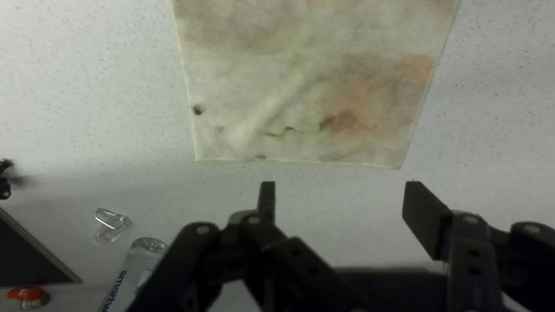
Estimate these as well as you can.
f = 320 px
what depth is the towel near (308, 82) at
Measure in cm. 37.8 centimetres
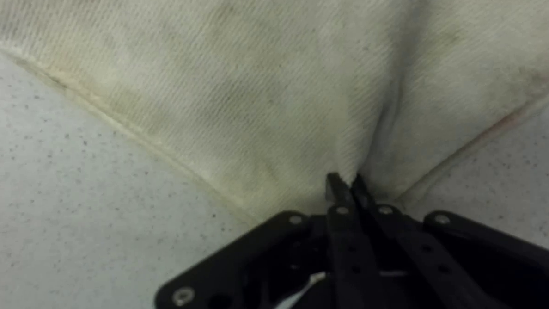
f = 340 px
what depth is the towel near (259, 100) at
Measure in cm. 17.1 centimetres
